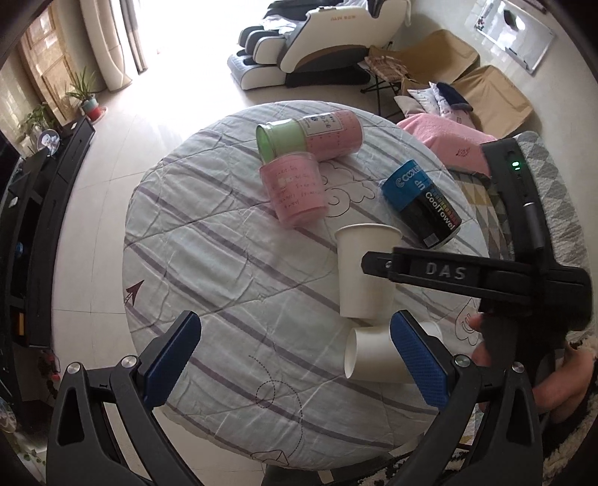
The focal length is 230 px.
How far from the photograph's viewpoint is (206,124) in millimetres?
1263

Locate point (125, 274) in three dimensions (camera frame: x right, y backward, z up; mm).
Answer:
(-207, -227, -35)

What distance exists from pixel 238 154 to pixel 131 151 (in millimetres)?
1378

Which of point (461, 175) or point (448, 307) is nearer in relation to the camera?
point (448, 307)

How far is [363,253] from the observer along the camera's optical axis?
0.211 m

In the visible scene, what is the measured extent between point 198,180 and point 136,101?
76.88 inches

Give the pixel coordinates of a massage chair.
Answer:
(318, 41)

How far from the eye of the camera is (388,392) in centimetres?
21.2

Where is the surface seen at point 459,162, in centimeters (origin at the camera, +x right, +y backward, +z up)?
(72.5, -76.2, 36.6)

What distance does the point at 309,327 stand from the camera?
234mm

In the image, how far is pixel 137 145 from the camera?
3.782 ft

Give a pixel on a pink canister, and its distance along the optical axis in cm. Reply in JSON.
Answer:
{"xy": [295, 191], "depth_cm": 23.0}

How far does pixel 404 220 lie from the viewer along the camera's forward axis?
296 mm

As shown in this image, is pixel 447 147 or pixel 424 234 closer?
pixel 424 234

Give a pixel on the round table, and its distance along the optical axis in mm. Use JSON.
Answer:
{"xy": [224, 269], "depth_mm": 244}

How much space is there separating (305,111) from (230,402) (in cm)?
43.2

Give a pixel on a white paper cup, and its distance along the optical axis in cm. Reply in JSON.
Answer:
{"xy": [363, 295], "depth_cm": 20.9}

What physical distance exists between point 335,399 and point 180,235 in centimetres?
25.7

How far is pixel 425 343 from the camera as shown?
0.078 m

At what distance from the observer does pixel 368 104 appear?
152.4cm

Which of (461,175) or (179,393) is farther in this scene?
(461,175)
